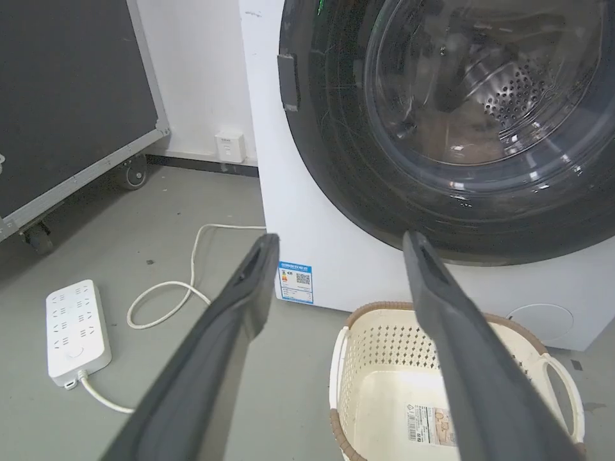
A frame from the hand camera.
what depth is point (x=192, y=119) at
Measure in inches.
Approximately 46.0 in
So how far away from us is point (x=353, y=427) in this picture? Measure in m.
Approximately 0.496 m
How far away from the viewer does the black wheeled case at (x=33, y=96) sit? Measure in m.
Approximately 0.759 m
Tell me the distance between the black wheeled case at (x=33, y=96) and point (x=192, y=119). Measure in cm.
Approximately 47.5 cm
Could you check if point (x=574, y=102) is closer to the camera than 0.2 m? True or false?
False
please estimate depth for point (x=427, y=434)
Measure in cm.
Approximately 47.7 cm
